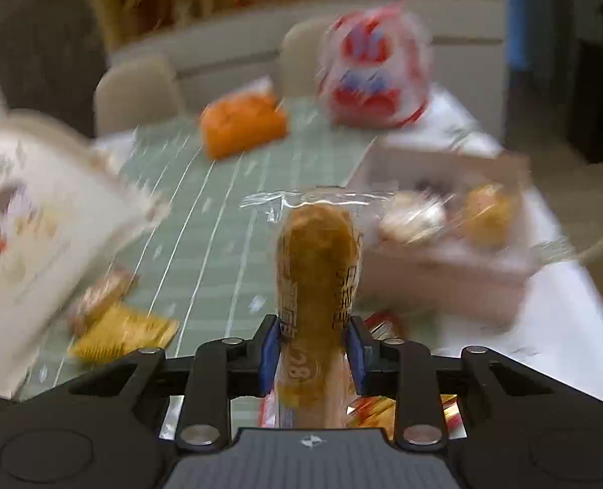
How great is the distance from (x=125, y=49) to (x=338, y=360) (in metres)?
1.724

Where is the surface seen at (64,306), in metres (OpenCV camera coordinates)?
(-0.313, 0.083, 0.423)

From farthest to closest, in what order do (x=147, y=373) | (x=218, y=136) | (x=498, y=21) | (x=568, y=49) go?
(x=568, y=49), (x=498, y=21), (x=218, y=136), (x=147, y=373)

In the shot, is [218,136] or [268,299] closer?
[268,299]

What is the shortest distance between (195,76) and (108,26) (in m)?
0.528

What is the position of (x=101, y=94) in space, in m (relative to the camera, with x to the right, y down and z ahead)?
(-0.833, -0.614, 1.317)

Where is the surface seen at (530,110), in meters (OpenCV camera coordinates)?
(1.724, -1.004, 2.339)

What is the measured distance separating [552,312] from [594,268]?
17.61 inches

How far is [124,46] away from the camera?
1.362m

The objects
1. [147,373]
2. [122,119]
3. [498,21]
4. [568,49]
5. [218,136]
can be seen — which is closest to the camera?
[147,373]

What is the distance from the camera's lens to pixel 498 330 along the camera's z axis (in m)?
0.304

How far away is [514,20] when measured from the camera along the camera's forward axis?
2.711m

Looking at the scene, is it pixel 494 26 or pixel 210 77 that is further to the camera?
pixel 210 77

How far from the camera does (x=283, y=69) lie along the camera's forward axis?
123.9cm

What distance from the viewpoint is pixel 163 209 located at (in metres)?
0.551

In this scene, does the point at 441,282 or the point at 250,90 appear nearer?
the point at 441,282

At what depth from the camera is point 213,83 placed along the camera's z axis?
143.6 cm

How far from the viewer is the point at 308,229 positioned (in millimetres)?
105

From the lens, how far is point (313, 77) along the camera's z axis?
49.25 inches

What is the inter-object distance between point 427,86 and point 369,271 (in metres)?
0.406

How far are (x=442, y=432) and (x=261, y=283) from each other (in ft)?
1.162

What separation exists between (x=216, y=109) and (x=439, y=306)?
50.2 cm

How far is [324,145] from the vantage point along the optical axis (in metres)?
0.623
